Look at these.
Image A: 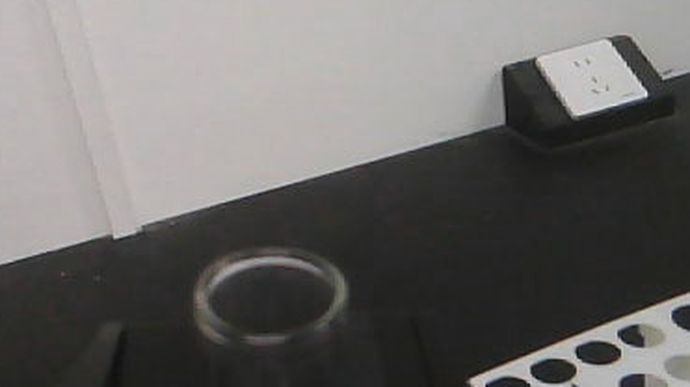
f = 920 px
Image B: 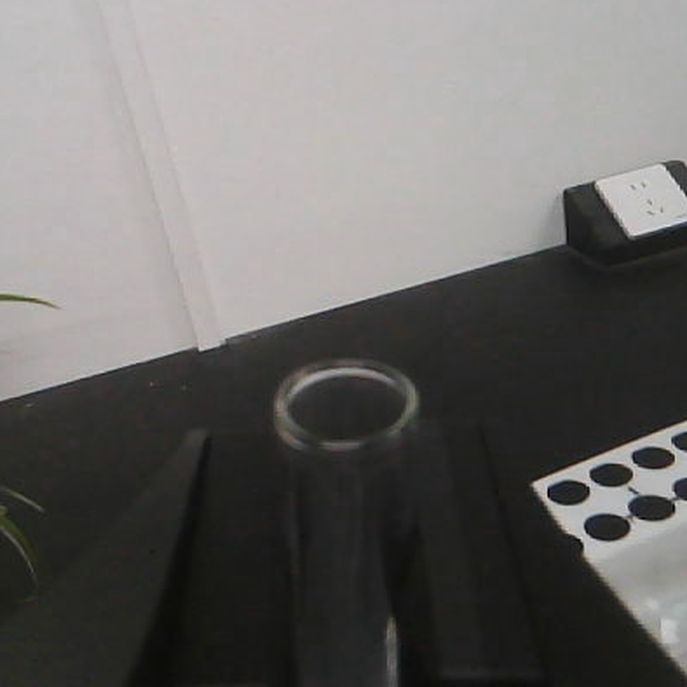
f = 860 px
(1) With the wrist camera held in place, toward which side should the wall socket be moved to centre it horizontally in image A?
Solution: left
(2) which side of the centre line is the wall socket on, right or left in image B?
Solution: right
